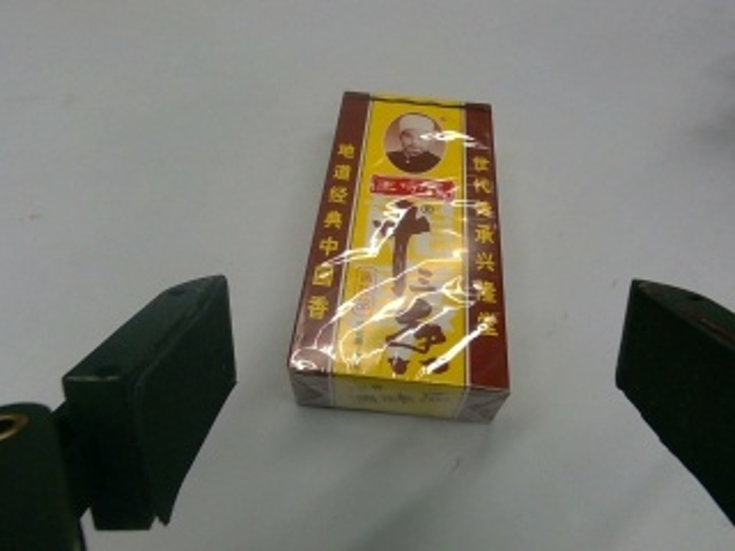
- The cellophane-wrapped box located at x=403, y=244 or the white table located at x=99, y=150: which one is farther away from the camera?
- The white table
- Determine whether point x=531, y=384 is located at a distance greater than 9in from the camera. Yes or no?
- No
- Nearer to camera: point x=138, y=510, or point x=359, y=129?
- Point x=138, y=510
